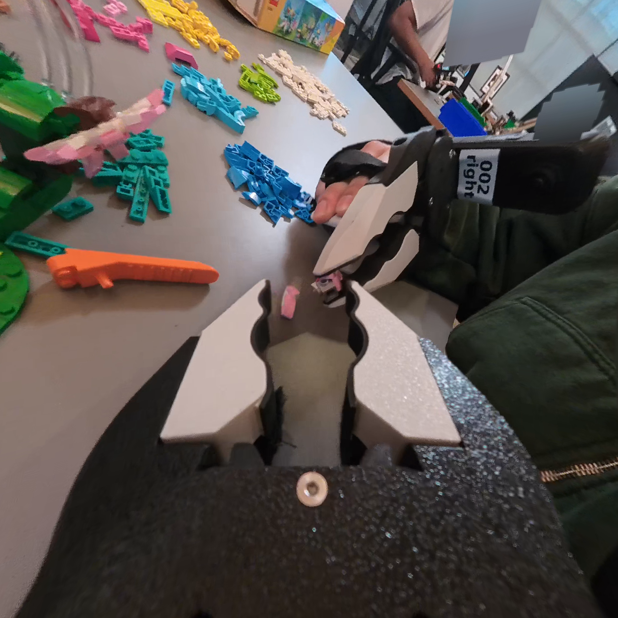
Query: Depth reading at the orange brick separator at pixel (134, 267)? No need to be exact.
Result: about 130 mm
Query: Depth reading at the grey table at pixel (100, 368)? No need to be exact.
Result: about 115 mm
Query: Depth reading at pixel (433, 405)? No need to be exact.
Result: about 70 mm
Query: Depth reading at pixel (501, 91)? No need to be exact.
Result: about 4189 mm
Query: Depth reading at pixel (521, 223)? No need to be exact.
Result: about 295 mm
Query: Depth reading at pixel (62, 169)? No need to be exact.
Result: about 127 mm
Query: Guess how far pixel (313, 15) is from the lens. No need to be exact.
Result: about 490 mm
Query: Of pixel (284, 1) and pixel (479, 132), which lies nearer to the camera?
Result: pixel (284, 1)
